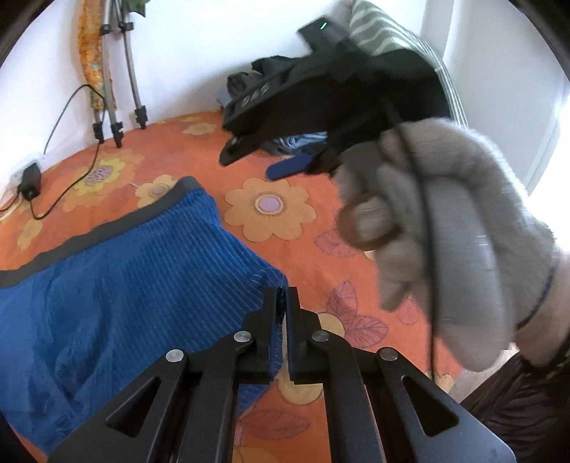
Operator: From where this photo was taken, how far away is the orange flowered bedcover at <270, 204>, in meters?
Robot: 0.237 meters.
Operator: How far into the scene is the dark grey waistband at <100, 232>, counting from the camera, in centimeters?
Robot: 17.8 centimeters.
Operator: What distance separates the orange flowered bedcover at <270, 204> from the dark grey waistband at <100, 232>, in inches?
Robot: 7.7 inches.
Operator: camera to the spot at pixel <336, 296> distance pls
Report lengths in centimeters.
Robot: 17.2 centimeters.
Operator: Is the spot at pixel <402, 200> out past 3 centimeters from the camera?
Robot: Yes.
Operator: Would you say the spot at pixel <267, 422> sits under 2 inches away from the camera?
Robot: No.
